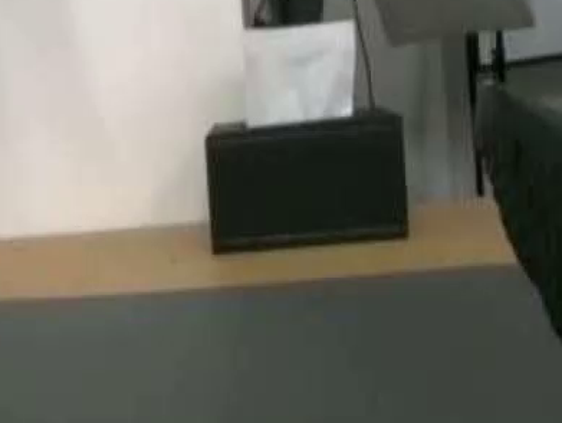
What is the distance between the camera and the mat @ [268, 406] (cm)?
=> It's about 41.6 cm away.
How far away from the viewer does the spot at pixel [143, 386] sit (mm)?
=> Approximately 445 mm.
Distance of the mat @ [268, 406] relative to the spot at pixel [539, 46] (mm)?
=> Roughly 2561 mm in a straight line.
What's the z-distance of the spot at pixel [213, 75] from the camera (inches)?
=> I'd say 33.7 in.
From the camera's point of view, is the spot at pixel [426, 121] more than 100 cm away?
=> Yes.
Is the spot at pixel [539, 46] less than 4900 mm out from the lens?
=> Yes.
